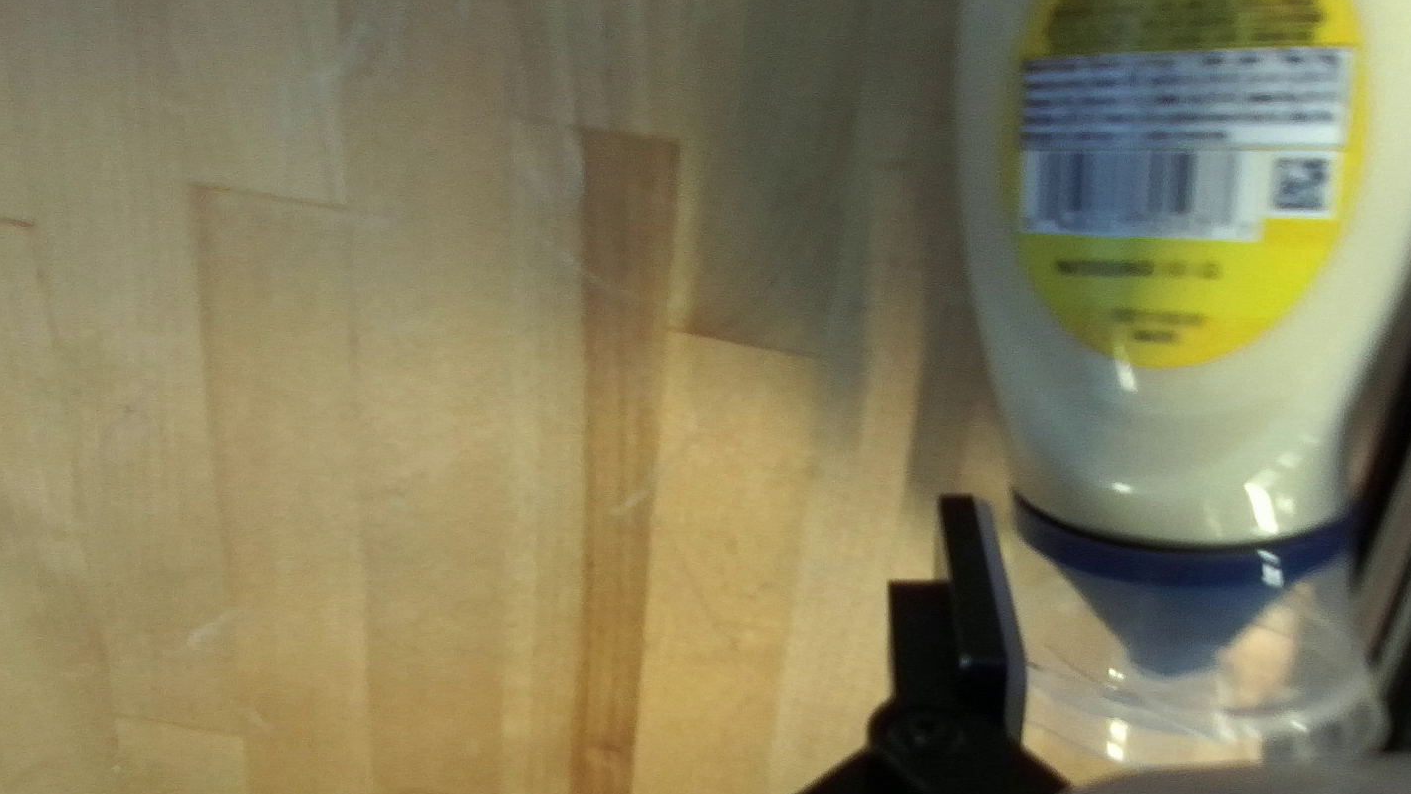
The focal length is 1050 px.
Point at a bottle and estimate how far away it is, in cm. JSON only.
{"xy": [1208, 63], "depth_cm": 12.5}
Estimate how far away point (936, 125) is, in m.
0.170
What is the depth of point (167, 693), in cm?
22.2
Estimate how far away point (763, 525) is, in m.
0.199
